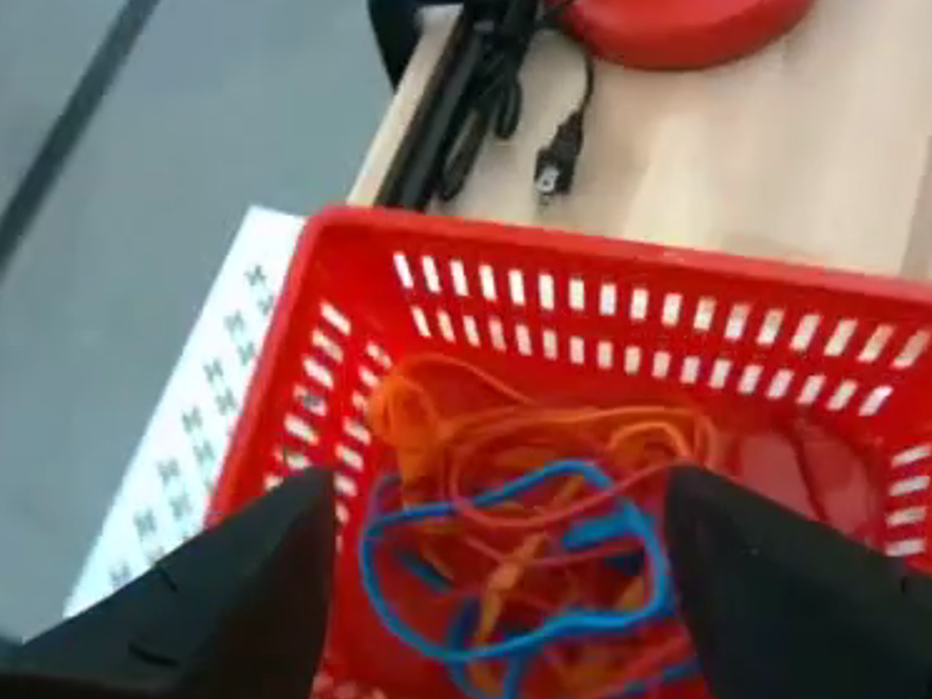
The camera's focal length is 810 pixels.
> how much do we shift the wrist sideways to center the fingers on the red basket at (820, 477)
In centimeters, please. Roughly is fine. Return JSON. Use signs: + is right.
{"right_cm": 8}
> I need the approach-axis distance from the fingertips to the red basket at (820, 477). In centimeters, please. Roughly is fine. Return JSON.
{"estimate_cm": 7}
